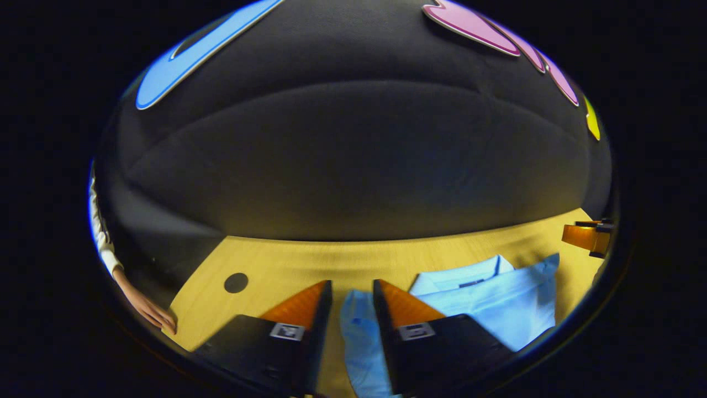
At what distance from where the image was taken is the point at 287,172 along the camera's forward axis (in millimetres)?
168

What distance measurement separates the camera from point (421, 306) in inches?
3.64

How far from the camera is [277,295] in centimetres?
21.6

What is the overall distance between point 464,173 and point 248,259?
38.6cm

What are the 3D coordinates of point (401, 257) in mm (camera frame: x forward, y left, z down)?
(270, -71, 100)

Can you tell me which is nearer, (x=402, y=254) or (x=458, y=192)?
(x=458, y=192)

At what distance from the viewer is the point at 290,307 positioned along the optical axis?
9.5cm

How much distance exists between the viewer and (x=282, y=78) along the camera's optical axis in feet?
0.320

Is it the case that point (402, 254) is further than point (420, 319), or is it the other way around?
point (402, 254)

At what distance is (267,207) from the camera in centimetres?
21.9

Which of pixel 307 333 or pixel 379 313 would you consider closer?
pixel 307 333

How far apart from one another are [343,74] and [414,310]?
191 millimetres

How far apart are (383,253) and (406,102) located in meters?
0.250

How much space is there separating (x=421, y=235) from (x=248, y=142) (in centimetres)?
27.7

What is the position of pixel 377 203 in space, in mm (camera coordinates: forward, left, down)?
(207, -23, 1)

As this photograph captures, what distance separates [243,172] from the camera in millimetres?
166

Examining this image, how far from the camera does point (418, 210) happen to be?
21.7 centimetres

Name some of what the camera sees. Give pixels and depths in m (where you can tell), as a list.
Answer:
- blue shirt (497, 296)
- collar (469, 275): 0.199 m
- yellow table (331, 262): 0.277 m
